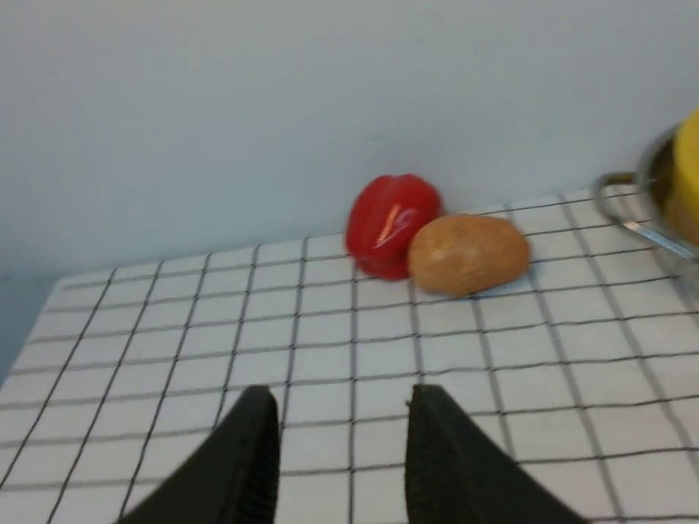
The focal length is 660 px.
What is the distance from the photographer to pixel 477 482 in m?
0.083

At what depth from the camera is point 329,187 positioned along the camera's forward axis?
23.16 inches

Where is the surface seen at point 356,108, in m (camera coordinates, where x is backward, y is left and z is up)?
(-0.547, -0.006, 0.127)

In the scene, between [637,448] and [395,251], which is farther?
[395,251]

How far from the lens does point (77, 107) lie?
0.537 metres

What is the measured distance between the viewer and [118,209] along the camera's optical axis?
593 mm

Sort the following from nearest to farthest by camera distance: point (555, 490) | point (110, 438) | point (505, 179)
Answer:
point (555, 490) → point (110, 438) → point (505, 179)

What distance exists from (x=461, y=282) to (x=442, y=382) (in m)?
0.083

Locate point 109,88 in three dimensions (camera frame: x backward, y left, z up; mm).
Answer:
(-529, 193, 140)

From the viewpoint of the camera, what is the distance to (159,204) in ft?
1.942

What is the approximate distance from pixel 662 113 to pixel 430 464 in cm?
54.9

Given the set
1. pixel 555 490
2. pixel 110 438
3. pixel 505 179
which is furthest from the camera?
pixel 505 179

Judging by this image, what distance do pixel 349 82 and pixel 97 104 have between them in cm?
20.6

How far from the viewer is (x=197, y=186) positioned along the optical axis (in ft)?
1.911

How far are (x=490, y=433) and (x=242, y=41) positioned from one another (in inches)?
13.44

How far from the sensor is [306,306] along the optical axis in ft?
1.731

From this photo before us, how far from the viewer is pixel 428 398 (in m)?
0.109

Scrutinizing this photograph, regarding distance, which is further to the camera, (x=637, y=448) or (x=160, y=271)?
(x=160, y=271)

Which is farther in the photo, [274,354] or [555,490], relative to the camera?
[274,354]

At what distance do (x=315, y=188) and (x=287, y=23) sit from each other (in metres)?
0.144

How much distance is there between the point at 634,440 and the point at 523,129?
284mm

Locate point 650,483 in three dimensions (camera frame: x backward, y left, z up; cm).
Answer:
(-35.4, -16.0, -11.8)

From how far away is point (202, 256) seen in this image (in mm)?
613
